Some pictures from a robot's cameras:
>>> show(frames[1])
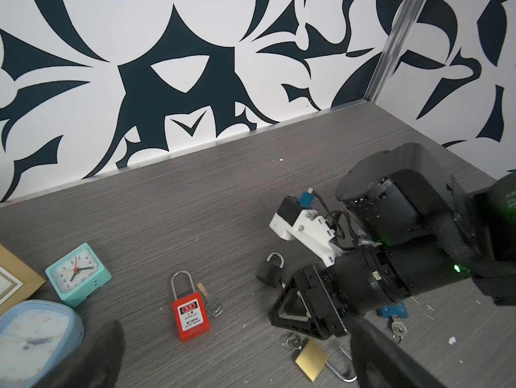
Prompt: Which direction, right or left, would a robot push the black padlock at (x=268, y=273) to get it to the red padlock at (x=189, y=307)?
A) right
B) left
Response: B

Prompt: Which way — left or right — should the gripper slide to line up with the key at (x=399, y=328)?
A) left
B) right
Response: B

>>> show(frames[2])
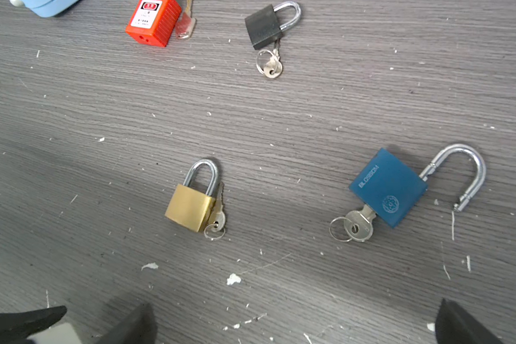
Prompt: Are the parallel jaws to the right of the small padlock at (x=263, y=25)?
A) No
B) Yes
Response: B

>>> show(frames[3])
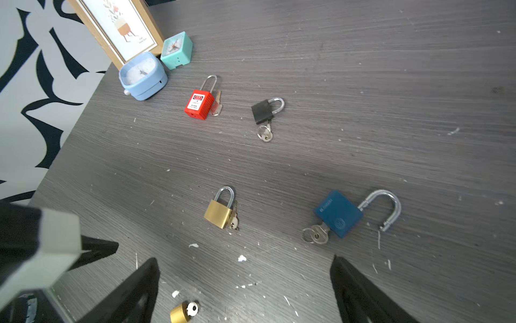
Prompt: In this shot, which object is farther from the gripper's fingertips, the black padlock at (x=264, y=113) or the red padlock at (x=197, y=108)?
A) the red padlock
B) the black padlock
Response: A

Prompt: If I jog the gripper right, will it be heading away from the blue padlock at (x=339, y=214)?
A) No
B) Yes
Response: A

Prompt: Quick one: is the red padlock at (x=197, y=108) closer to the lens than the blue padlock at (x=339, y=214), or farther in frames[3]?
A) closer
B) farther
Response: B

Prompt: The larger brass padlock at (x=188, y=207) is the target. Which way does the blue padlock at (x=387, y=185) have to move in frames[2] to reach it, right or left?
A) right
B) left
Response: B

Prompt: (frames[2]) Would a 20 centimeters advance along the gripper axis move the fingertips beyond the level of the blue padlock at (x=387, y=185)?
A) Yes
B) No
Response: A

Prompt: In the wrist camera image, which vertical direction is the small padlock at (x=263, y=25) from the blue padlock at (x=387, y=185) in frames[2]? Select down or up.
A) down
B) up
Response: B

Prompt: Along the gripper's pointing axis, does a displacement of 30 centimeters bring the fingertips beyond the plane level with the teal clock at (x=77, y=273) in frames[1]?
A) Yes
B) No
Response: A

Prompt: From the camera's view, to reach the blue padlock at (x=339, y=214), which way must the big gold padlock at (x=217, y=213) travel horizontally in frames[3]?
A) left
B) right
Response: B

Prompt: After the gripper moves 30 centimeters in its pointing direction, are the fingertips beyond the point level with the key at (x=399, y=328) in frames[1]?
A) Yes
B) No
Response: A

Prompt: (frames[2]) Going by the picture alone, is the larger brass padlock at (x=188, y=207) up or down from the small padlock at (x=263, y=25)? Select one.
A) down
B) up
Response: A

